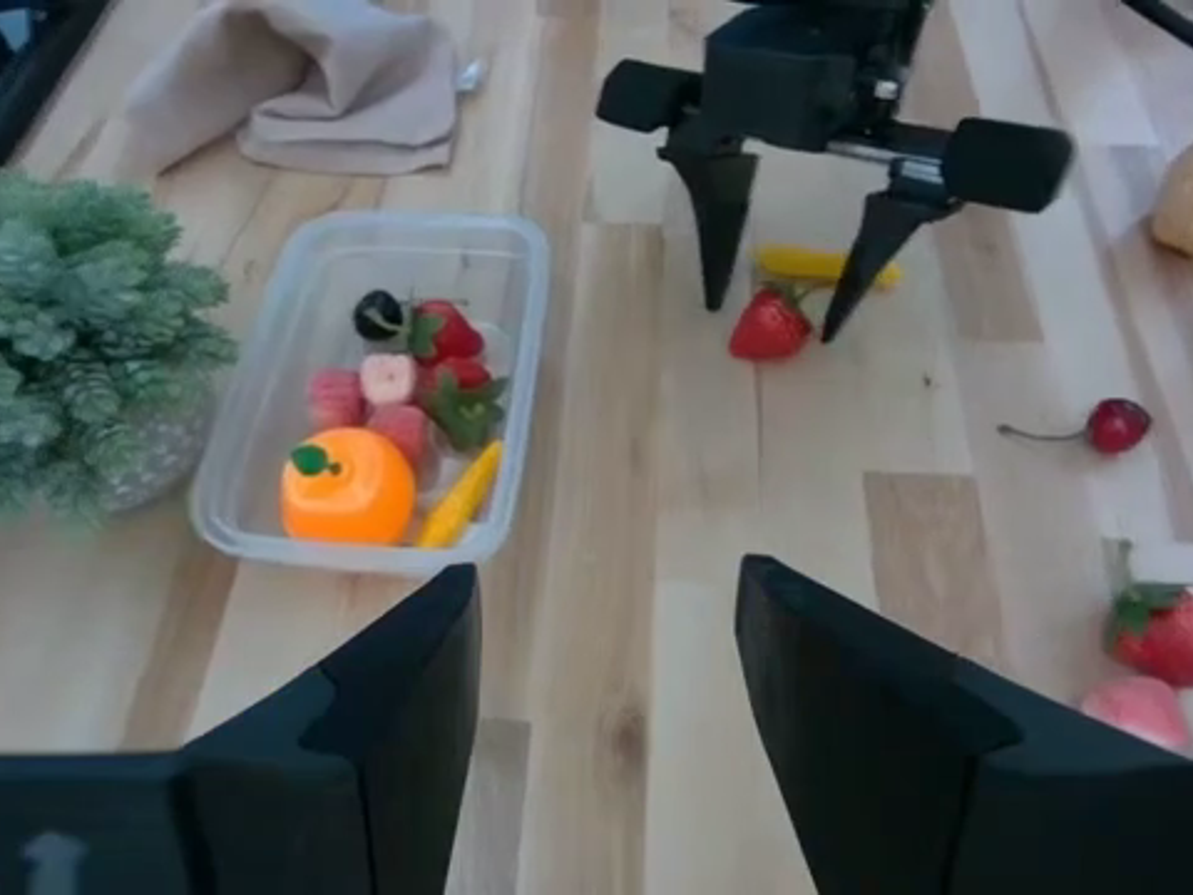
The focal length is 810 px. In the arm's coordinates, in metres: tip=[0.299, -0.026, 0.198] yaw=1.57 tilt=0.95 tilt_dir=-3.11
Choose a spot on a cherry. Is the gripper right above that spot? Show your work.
Cherry: pixel (1114, 426)
Spot straight below the gripper: (586, 845)
Gap right in the image ~ 0.223 m
Gap up in the image ~ 0.151 m
Image right, in the arm's axes = (cos(yaw), sin(yaw)) = (cos(1.57), sin(1.57)) = (0.001, 1.000)
Image up, in the arm's axes = (-sin(yaw), cos(yaw)) = (-1.000, 0.001)
Move = gap right * image right + gap up * image up = 0.223 * (0.001, 1.000) + 0.151 * (-1.000, 0.001) = (-0.151, 0.223) m
Goal = tip + move = (0.299, -0.026) + (-0.151, 0.223) = (0.148, 0.197) m
Distance to move = sqrt((-0.151)**2 + 0.223**2) = 0.269 m
Lined up (within 0.02 m)? 0.269 >= 0.02, so no
